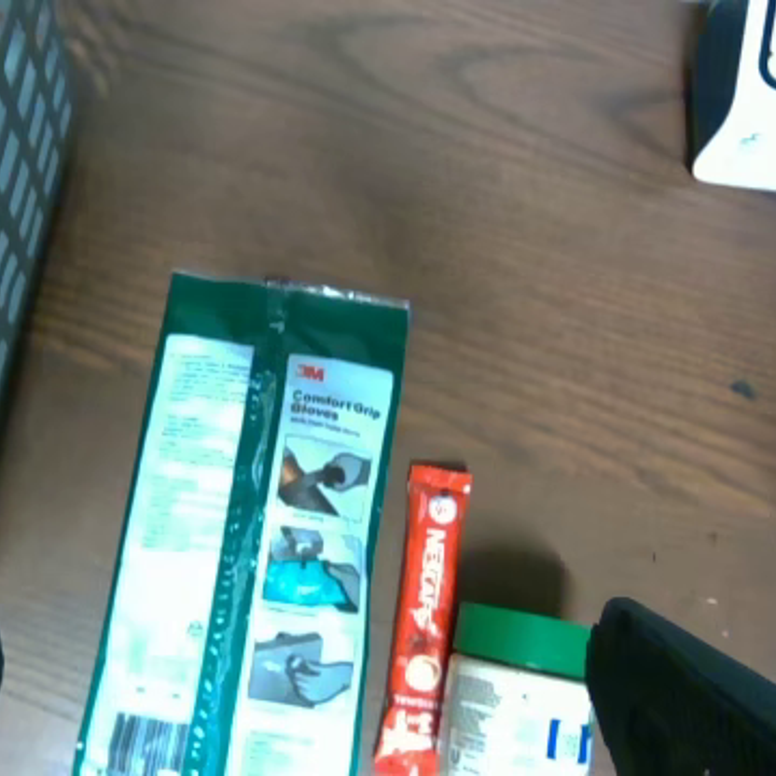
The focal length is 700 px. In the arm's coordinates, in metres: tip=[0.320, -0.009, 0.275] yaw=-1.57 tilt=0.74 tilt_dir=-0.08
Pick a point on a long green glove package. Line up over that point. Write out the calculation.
Long green glove package: pixel (251, 537)
Where the gripper would land: (244, 602)
Offset right in the image ≈ 0.003 m
Offset up in the image ≈ 0.032 m
Image right, in the arm's axes = (cos(yaw), sin(yaw)) = (cos(-1.57), sin(-1.57)) = (0.001, -1.000)
Image up, in the arm's axes = (-sin(yaw), cos(yaw)) = (1.000, 0.001)
Move = offset right × image right + offset up × image up = 0.003 × (0.001, -1.000) + 0.032 × (1.000, 0.001) = (0.032, -0.003) m
New position = tip + move = (0.320, -0.009) + (0.032, -0.003) = (0.352, -0.012) m
Length of the move = √(0.032² + (-0.003)²) = 0.032 m
Lined up before the move (within 0.02 m)? 0.032 ≥ 0.02, so no
